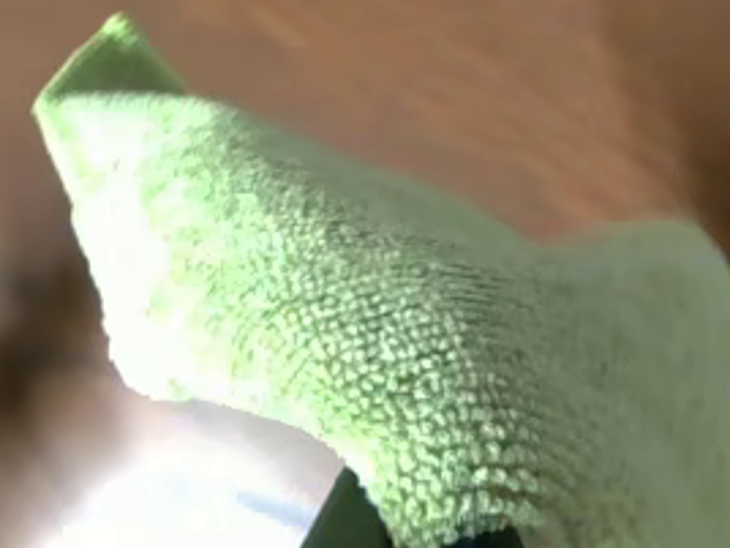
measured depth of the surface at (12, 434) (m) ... 0.480
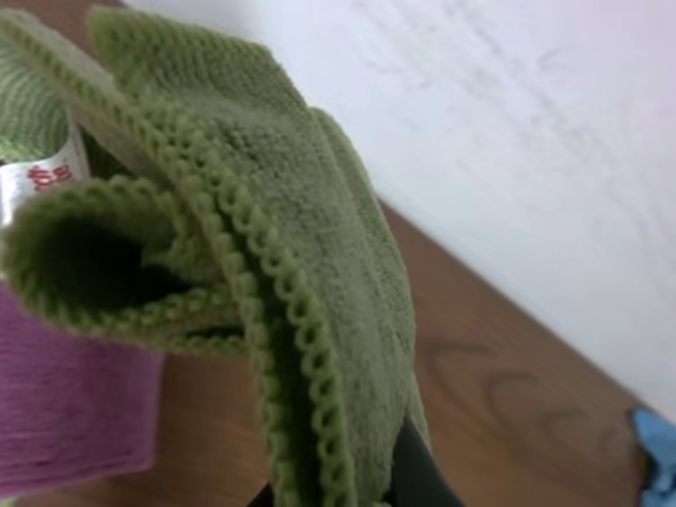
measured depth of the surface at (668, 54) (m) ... 0.274
